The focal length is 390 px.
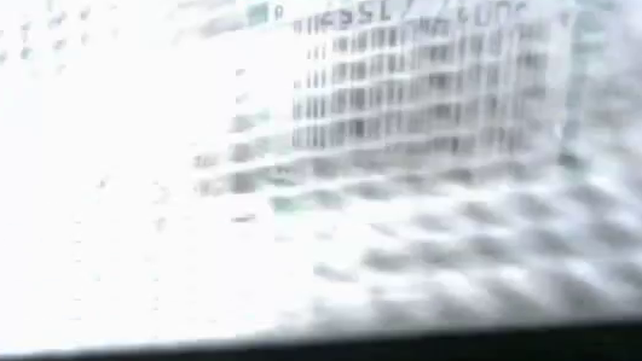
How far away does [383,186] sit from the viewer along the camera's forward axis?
53 millimetres

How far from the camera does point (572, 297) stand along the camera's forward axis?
0.049 m

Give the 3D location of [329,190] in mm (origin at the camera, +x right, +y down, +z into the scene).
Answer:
(1, 1, 55)

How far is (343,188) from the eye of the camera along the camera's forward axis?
0.054 meters

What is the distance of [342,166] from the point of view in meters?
0.054

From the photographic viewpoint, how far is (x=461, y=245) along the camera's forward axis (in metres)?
0.051

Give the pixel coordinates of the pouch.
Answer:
(405,97)

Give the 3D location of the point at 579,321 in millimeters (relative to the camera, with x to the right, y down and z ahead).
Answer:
(33, 18, 48)

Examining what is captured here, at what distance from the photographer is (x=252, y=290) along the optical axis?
0.053 meters

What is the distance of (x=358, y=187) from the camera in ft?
0.177

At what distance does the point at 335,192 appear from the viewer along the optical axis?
0.178ft
